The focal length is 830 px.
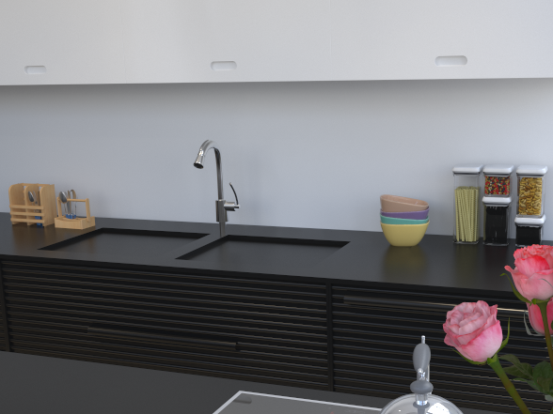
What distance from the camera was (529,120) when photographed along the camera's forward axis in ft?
10.9

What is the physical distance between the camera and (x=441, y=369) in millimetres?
2806

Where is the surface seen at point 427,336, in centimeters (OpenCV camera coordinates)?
(51, 44, 280)

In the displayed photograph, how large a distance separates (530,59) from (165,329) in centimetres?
169

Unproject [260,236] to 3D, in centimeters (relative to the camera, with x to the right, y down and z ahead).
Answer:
(-7, 13, 364)

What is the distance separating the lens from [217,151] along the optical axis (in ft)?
12.0

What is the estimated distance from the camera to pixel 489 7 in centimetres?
299

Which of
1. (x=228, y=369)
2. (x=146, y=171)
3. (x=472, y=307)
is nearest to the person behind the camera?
(x=472, y=307)

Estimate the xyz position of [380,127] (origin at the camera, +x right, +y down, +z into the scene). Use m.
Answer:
(0.45, -0.34, 3.58)

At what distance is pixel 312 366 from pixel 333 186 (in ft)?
3.24

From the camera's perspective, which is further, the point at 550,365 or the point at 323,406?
the point at 323,406

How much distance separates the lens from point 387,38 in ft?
10.3

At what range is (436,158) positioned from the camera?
3501 mm

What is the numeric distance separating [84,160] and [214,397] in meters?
2.54

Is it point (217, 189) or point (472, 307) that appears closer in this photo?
point (472, 307)

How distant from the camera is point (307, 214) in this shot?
3784mm

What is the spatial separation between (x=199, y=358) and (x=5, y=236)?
3.99 ft

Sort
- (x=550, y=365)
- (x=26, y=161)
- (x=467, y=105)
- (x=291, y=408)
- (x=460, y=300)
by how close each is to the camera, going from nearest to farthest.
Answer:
(x=550, y=365) → (x=291, y=408) → (x=460, y=300) → (x=467, y=105) → (x=26, y=161)

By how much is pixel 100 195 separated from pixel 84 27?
2.94 feet

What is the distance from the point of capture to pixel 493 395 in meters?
2.74

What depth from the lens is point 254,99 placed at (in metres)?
3.79

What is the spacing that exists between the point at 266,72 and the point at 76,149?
130cm

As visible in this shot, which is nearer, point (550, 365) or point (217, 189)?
point (550, 365)
